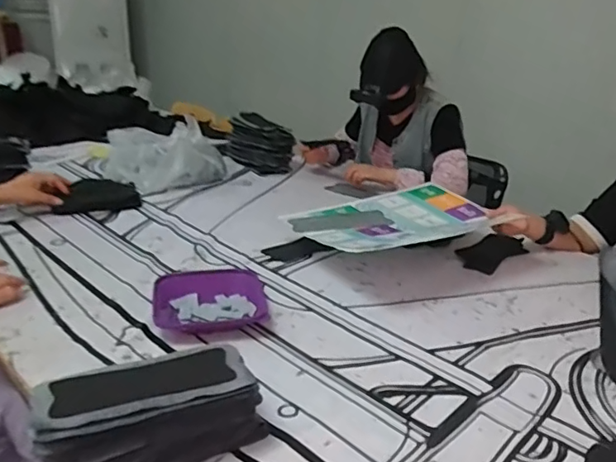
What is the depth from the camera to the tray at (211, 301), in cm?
96.6
